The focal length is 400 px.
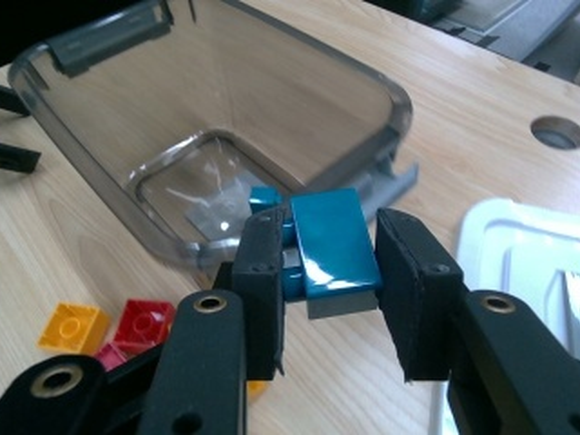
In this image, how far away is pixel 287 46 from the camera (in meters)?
0.268

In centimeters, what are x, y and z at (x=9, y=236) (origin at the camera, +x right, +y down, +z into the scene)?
(-23.9, 1.6, 33.9)

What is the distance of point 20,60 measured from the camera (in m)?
0.265

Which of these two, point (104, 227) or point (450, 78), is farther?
point (450, 78)

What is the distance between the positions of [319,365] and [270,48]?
224 millimetres

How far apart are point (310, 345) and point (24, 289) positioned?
22.6cm

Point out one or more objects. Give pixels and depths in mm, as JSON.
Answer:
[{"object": "teal toy brick", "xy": [330, 243], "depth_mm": 102}]

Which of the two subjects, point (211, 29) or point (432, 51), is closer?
point (211, 29)

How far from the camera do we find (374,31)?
0.498m

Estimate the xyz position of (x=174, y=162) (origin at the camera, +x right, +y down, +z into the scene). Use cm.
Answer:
(-10.9, -5.3, 37.7)

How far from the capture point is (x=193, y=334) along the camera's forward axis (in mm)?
62

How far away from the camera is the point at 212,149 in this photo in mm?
384

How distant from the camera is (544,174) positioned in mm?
343

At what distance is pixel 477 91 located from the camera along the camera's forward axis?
1.366ft

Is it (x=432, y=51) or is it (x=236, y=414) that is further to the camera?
(x=432, y=51)

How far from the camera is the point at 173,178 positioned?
36.4 cm

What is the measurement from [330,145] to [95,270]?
0.209 m

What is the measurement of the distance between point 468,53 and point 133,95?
37.7cm
